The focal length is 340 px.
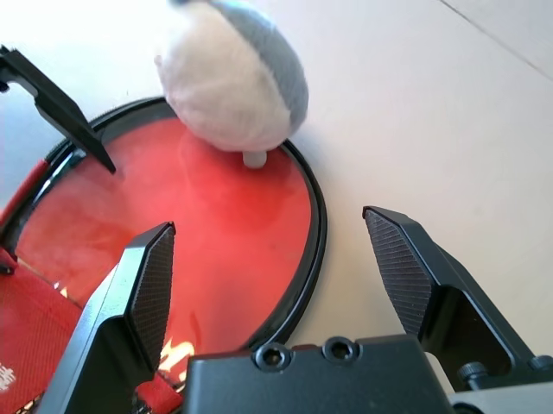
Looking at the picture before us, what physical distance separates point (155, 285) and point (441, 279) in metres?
0.075

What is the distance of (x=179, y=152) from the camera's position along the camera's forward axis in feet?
0.796

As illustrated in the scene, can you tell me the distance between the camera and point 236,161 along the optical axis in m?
0.244

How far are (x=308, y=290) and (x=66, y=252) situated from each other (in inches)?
5.86

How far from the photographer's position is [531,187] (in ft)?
0.820

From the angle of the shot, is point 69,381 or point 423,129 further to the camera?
point 423,129

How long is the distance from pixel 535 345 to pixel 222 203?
214 millimetres

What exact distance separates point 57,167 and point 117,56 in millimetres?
109

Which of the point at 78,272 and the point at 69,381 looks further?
the point at 78,272

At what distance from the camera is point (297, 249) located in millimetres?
219

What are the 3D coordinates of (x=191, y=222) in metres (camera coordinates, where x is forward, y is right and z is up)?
(0.221, -0.052, -0.010)

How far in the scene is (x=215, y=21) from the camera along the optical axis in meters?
0.165

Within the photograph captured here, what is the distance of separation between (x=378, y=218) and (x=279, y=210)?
118 mm

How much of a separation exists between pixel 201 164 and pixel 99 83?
0.361 feet

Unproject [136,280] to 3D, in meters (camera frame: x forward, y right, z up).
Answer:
(0.084, -0.034, -0.018)

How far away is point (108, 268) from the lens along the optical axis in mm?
204

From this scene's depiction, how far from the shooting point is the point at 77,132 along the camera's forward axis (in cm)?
20.6

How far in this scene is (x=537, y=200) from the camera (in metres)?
0.246

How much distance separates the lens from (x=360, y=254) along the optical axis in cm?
22.3

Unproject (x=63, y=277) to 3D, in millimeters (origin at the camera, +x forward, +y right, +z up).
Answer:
(199, -123, -42)

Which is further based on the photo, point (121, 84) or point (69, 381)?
point (121, 84)
